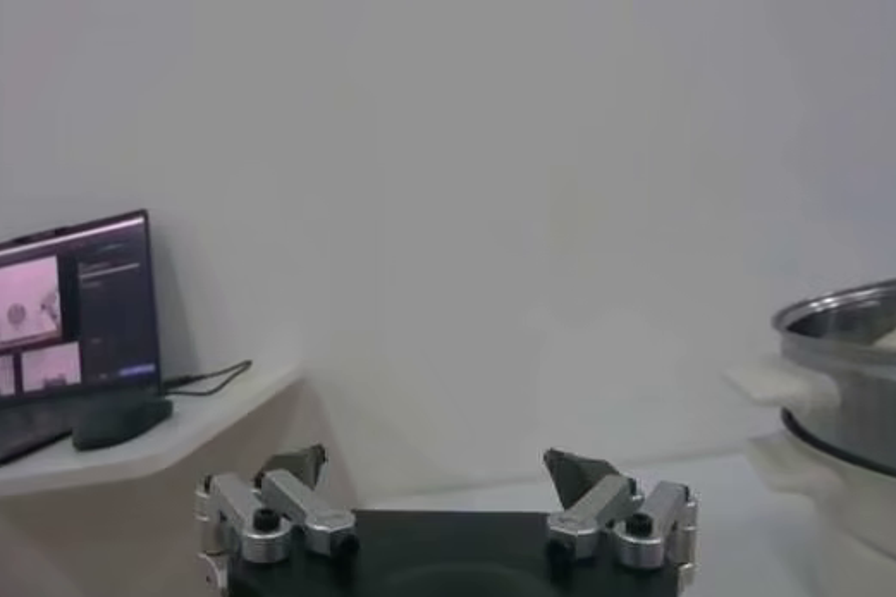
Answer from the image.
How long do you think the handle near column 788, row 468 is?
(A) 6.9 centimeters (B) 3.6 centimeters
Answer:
A
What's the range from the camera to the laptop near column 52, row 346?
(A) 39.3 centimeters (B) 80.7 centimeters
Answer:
B
